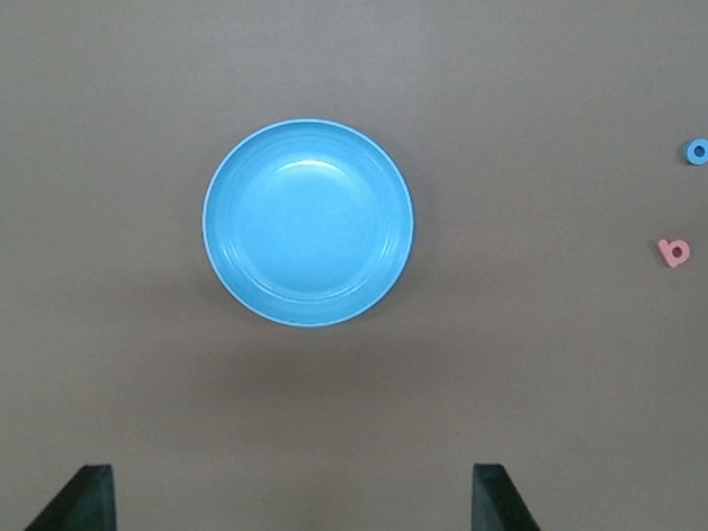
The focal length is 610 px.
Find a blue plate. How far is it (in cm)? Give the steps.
Pixel: (306, 205)
Edge pixels: (204, 223), (412, 223)
Size in pixels = 412 − 204 = 208 px
True size ≈ 19.6 cm
Distance = focal length × true size / size in pixels = 610 × 19.6 / 208 = 57.5 cm
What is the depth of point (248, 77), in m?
0.569
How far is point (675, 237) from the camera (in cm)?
60.6
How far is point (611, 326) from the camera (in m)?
0.621
